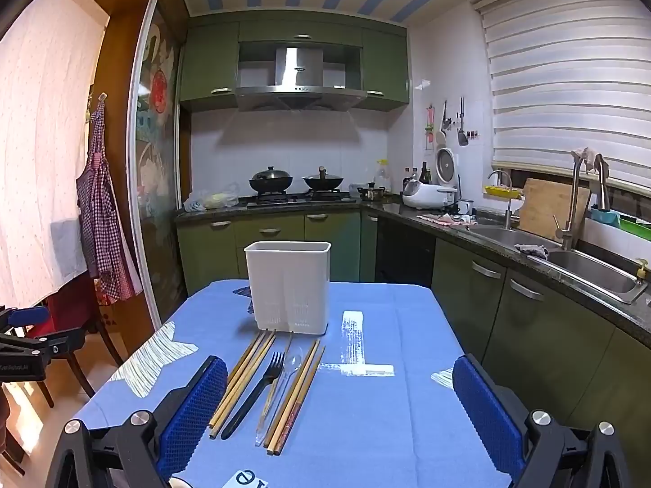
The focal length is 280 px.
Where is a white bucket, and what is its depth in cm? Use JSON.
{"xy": [287, 273], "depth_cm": 45.5}
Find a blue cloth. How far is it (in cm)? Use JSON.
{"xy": [382, 467], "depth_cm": 24.9}
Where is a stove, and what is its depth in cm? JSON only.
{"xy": [334, 196], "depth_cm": 199.6}
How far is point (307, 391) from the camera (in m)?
0.361
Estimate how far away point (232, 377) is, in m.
0.379
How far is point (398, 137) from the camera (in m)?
2.081
